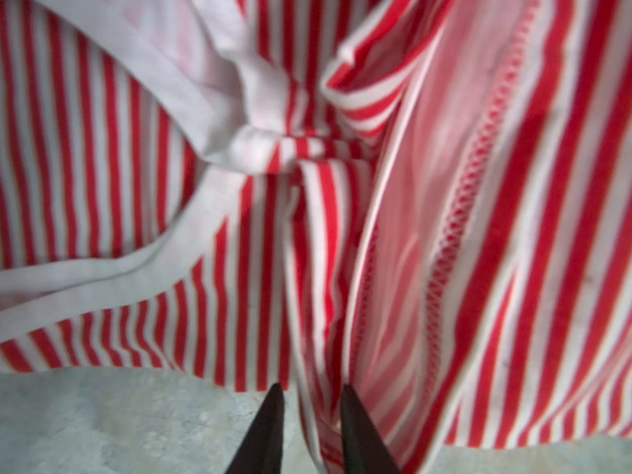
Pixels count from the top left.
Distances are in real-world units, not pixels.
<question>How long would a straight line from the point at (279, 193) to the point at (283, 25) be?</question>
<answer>~5.1 cm</answer>
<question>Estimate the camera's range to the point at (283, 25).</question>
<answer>~8.8 cm</answer>
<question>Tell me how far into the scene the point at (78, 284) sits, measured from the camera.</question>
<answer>~11.0 cm</answer>
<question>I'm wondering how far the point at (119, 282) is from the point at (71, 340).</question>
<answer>~3.5 cm</answer>
